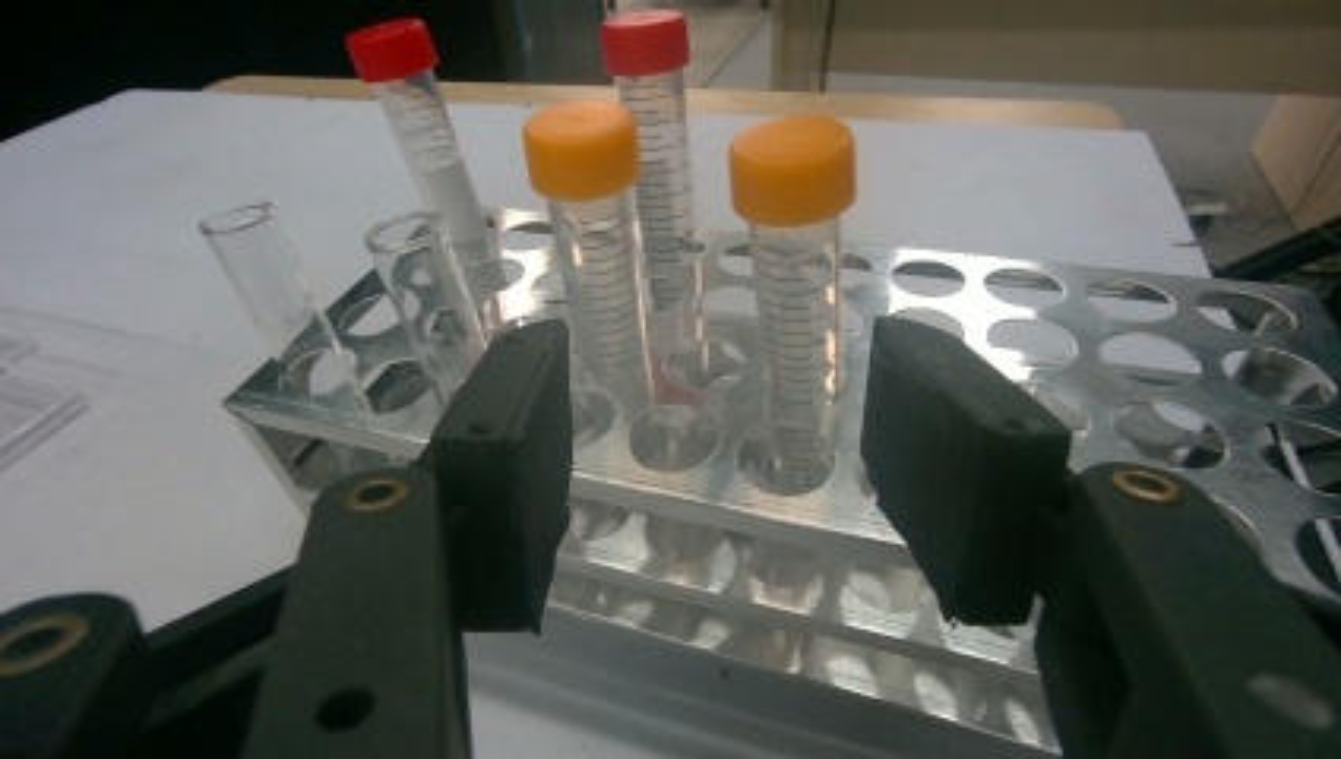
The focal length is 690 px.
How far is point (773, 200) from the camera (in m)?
0.112
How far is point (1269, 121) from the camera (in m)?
1.811
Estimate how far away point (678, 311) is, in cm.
17.6
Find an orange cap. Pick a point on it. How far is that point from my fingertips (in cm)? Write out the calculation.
Where the fingertips would meet: at (724, 420), depth ≈ 11.2 cm
Orange cap: at (795, 153), depth ≈ 11.0 cm
Ahead = object depth − fingertip depth = 11.0 − 11.2 = -0.2 cm
Right of the fingertips ≈ 1.1 cm
Down from the fingertips ≈ -4.3 cm
Straight-line distance = √(ahead² + right² + down²) = √((-0.2)² + 1.1² + (-4.3)²) = 4.4 cm
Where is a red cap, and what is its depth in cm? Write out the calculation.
Position in the image: (643, 39)
Edge pixels: (602, 42), (687, 42)
Apparent size = 687 − 602 = 85 px
Actual size ≈ 2.0 cm
Distance from the camera = focal length × actual size ÷ apparent size = 690 × 2.0 ÷ 85 = 16.2 cm
